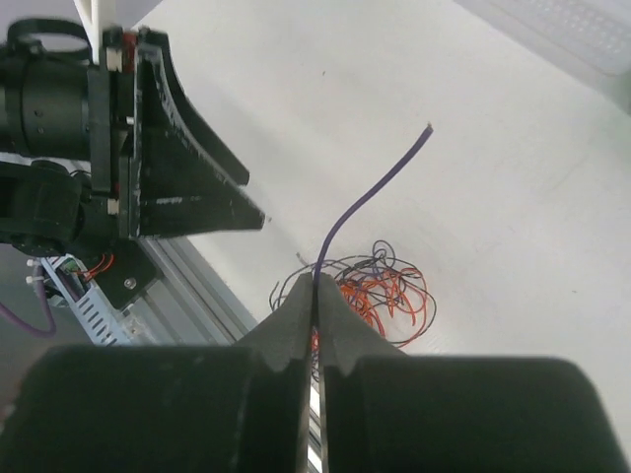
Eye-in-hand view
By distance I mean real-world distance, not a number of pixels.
Operator: Next, the distance between the spot at pixel (78,101) and the spot at pixel (599,393).
Robot: About 48.0 cm.
Operator: Say whether the spot at pixel (78,101) sits closer to the lens than the spot at pixel (463,295) does.
Robot: Yes.
Operator: Work out which of the spot at pixel (484,331) and the spot at pixel (111,166) is closer to the camera.
Robot: The spot at pixel (111,166).
Operator: Give the depth of the spot at pixel (405,63) relative to the camera.
Robot: About 49.0 cm.
Operator: I'd like to know which is nearer the camera: the spot at pixel (599,393) or the spot at pixel (362,126).
Robot: The spot at pixel (599,393).
Operator: Distance from the spot at pixel (111,166) to the spot at pixel (405,63)?
Robot: About 40.5 cm.
